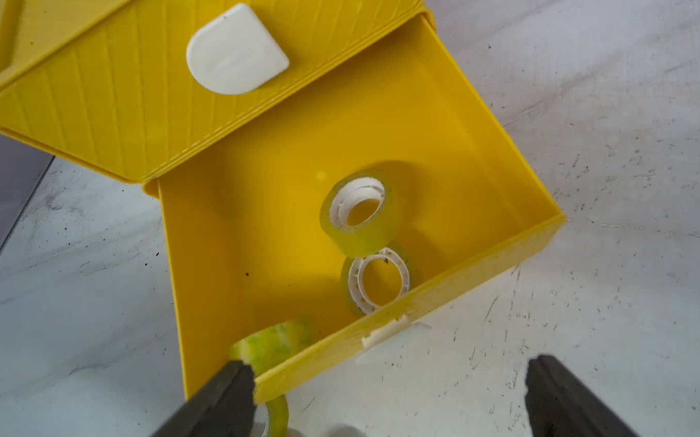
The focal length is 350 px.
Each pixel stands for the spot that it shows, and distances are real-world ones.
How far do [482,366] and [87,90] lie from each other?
269 mm

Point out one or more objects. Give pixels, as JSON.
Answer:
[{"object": "drawer", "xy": [486, 264]}]

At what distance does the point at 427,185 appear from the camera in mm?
217

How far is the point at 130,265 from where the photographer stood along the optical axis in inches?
16.25

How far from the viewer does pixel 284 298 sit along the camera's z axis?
0.772ft

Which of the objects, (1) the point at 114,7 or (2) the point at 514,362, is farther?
(2) the point at 514,362

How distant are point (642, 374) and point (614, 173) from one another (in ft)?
0.426

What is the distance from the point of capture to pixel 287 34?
0.158m

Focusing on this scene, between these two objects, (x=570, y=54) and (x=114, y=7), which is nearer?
(x=114, y=7)

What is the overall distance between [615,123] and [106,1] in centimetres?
32.9

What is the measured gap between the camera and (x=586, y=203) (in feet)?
0.812

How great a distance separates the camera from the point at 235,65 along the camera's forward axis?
15.4 cm

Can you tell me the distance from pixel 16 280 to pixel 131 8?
496mm

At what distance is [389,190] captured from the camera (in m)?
0.197

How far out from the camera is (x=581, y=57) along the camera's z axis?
0.279m

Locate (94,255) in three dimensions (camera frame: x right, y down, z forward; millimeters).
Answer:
(-290, 36, 440)

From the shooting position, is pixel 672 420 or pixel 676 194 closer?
pixel 672 420

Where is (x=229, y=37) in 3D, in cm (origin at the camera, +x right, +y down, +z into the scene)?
(-4.9, -7.0, 14.3)
